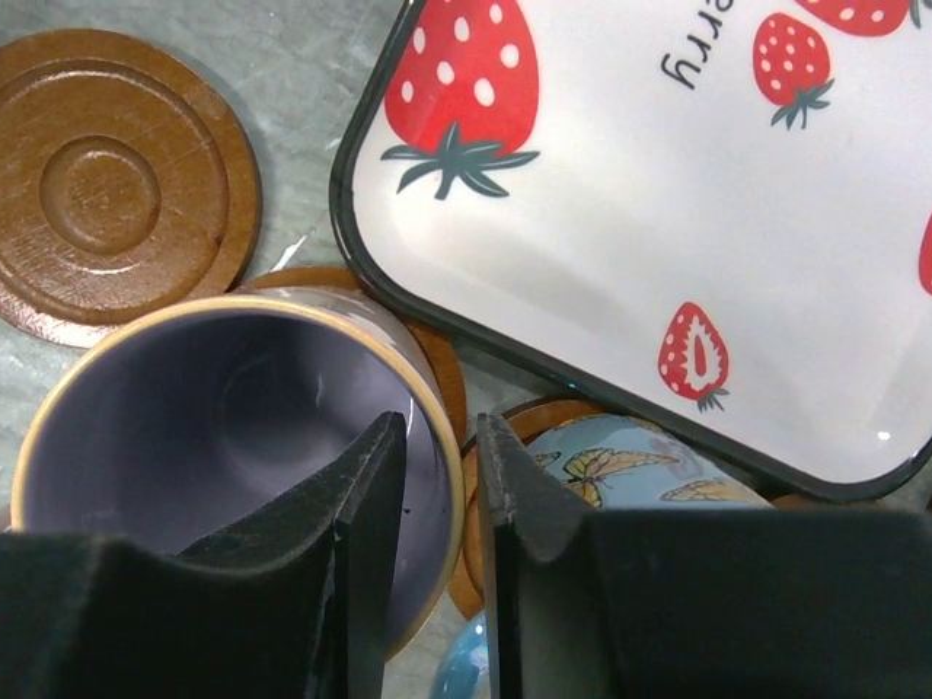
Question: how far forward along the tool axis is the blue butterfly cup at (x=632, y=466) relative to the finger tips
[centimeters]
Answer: 0.9 cm

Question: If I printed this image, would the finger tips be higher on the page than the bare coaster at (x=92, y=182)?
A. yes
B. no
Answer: B

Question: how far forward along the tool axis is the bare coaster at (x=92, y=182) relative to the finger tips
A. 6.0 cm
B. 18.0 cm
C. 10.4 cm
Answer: C

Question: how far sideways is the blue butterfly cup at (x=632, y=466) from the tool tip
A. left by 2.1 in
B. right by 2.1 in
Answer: B

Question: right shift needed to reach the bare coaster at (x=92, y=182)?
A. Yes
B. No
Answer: B

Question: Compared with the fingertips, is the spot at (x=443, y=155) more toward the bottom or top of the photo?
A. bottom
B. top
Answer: B

